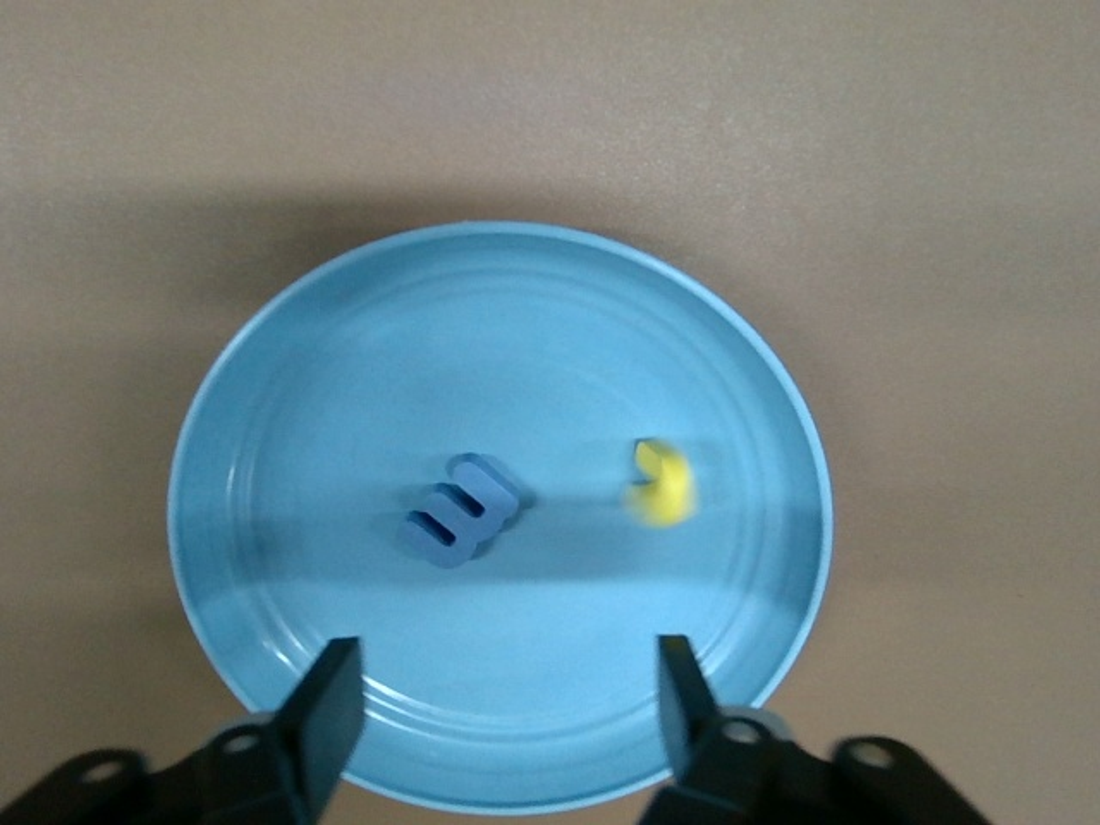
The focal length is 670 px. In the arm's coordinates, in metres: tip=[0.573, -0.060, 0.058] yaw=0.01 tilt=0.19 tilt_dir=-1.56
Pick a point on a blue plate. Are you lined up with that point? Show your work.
Blue plate: at (537, 348)
Spot straight below the gripper: (518, 544)
Gap right in the image: about 0.007 m
Gap up in the image: about 0.066 m
Image right, in the arm's axes = (cos(yaw), sin(yaw)) = (cos(0.01), sin(0.01)) = (1.000, 0.010)
Image up, in the arm's axes = (-sin(yaw), cos(yaw)) = (-0.010, 1.000)
Move = gap right * image right + gap up * image up = 0.007 * (1.000, 0.010) + 0.066 * (-0.010, 1.000) = (0.006, 0.066) m
Goal = tip + move = (0.573, -0.060) + (0.006, 0.066) = (0.579, 0.006) m
Distance to move = sqrt(0.006^2 + 0.066^2) = 0.066 m
Lined up (within 0.02 m)? 0.066 >= 0.02, so no
